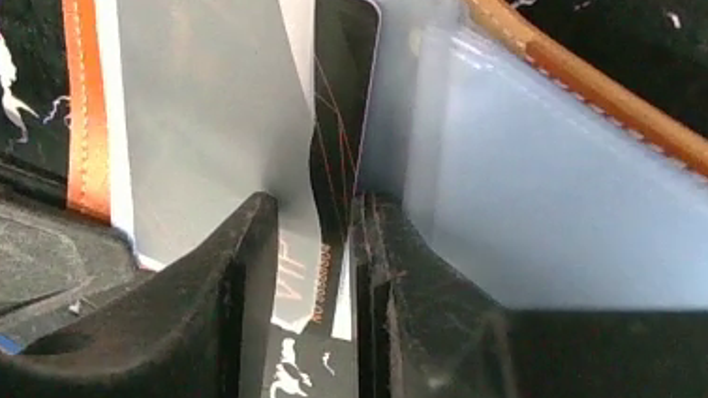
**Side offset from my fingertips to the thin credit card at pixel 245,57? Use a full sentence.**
Relative to the jaws, the side-to-side position of the thin credit card is 1.2 cm to the left.

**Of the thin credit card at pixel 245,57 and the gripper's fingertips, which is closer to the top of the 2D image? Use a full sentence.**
The thin credit card at pixel 245,57 is closer to the top edge than the gripper's fingertips.

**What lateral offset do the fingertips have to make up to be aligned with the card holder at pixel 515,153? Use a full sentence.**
The off-center distance of the card holder at pixel 515,153 from the gripper centerline is 3.5 cm to the right.

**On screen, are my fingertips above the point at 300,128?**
No.

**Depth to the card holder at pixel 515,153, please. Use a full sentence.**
The camera is separated from the card holder at pixel 515,153 by 12.2 cm.

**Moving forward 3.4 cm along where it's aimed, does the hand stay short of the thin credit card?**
no

